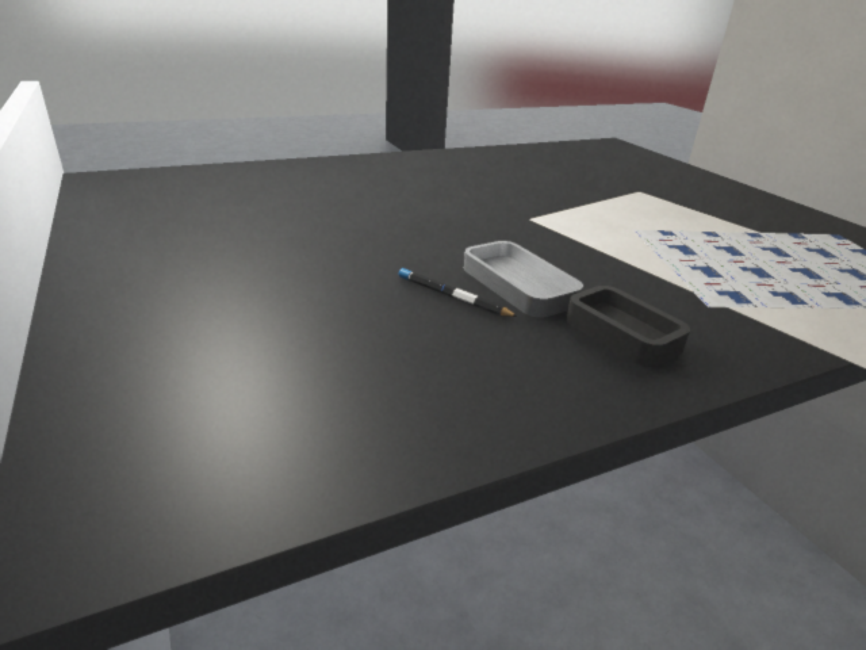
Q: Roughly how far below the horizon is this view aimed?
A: ~31°.
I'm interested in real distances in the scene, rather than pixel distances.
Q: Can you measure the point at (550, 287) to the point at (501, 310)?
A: ~0.082 m.
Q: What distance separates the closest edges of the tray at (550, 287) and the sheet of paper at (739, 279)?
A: ~0.135 m.
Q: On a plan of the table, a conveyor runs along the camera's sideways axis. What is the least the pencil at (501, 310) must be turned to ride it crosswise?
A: ~56°.
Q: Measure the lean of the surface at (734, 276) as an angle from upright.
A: ~90°.
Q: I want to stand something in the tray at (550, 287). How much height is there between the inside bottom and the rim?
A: ~0.016 m.
